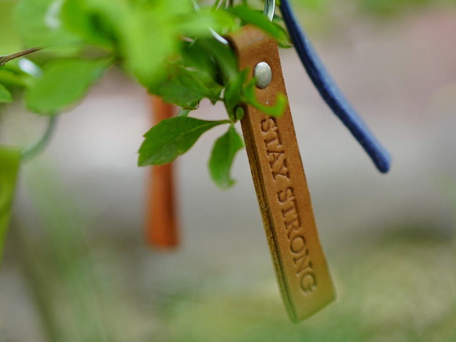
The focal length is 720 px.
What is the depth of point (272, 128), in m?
0.242
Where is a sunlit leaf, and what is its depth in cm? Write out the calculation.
Pixel: (63, 84)
Opposite edges: (27, 106), (106, 59)
Size in pixels = √((106 − 27)² + (106 − 59)²) = 92 px
Real size ≈ 2.4 cm
Distance = focal length × real size ÷ size in pixels = 720 × 2.4 ÷ 92 = 18.8 cm
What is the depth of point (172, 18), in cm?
18.9
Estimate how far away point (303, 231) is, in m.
0.262
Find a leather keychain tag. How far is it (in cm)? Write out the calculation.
Pixel: (281, 185)
Opposite edges: (249, 25), (310, 315)
Size in pixels = √((310 − 249)² + (315 − 25)²) = 296 px
Real size ≈ 10.3 cm
Distance = focal length × real size ÷ size in pixels = 720 × 10.3 ÷ 296 = 25.1 cm
